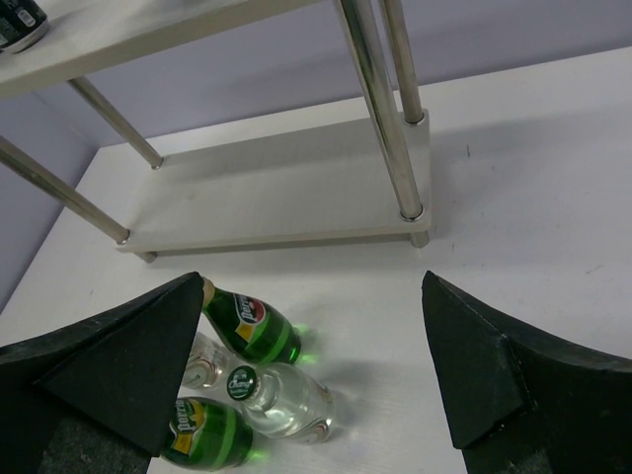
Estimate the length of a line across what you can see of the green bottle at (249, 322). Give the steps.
True size ≈ 5.9 cm
Edges: (237, 354), (258, 301)
Size in the image = √((258 - 237)² + (354 - 301)²) = 57 px
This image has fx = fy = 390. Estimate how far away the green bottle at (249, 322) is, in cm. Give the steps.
Distance = focal length × true size / size in the image = 390 × 5.9 / 57 = 40.4 cm
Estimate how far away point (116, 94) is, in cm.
79.5
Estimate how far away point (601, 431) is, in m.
0.055
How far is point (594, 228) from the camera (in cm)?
43.9
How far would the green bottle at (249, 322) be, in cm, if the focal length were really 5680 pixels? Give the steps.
Distance = focal length × true size / size in the image = 5680 × 5.9 / 57 = 587.9 cm
